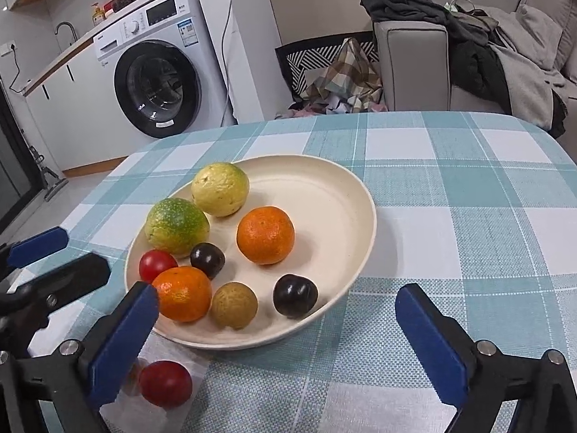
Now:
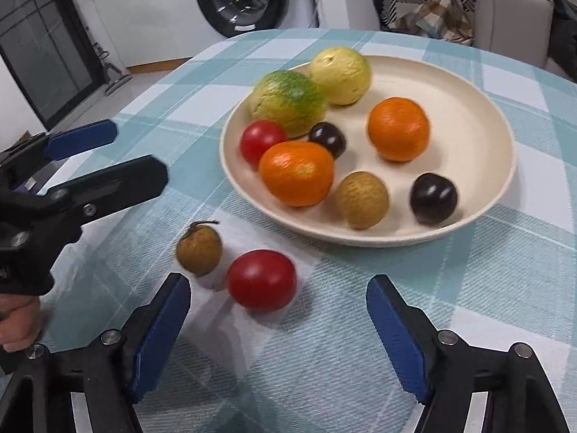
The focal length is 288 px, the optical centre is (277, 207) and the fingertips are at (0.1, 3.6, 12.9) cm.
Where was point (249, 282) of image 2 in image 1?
[154, 387]
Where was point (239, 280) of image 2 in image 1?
[147, 386]
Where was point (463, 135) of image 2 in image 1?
[336, 219]
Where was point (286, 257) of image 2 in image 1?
[180, 365]
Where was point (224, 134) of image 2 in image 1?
[127, 261]
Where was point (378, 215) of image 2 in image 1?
[246, 320]
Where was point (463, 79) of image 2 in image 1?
[335, 163]
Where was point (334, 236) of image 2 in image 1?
[210, 346]
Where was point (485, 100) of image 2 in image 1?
[354, 181]
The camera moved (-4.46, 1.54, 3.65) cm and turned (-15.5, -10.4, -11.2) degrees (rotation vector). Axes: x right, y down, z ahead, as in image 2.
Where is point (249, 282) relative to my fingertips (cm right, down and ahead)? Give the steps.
In image 1: (154, 387)
Lens distortion: too large to triangulate
Estimated depth ≈ 11.8 cm
Right of the camera = (x − centre x) × depth / focal length = (249 − 277) × 11.8 / 288 = -1.1 cm
Down from the camera = (y − centre y) × depth / focal length = (282 − 207) × 11.8 / 288 = 3.1 cm
Offset = (right, down, depth) − fingertips = (-1.1, 3.1, 11.8) − (0.1, 3.6, 12.9) = (-1.2, -0.5, -1.1) cm
If I closed now, would that point be between the fingertips? yes
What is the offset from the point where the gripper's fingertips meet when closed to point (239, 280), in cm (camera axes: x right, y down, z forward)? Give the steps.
In image 1: (147, 386)
Lens distortion: too large to triangulate
Estimated depth ≈ 12.0 cm
Right of the camera = (x − centre x) × depth / focal length = (239 − 277) × 12.0 / 288 = -1.6 cm
Down from the camera = (y − centre y) × depth / focal length = (280 − 207) × 12.0 / 288 = 3.0 cm
Offset = (right, down, depth) − fingertips = (-1.6, 3.0, 12.0) − (0.1, 3.6, 12.9) = (-1.7, -0.6, -0.9) cm
If I closed now, would that point be between the fingertips? yes
